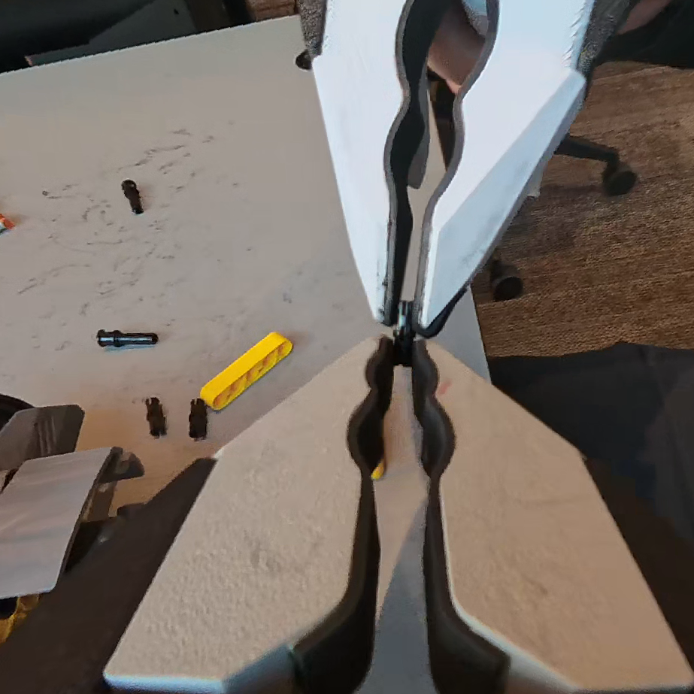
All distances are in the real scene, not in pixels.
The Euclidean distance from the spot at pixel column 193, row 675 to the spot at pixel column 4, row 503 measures 10.8 centimeters.
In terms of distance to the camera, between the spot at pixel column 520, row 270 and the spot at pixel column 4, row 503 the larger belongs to the spot at pixel column 520, row 270.
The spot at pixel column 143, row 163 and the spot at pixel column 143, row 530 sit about 32.7 centimeters from each other.
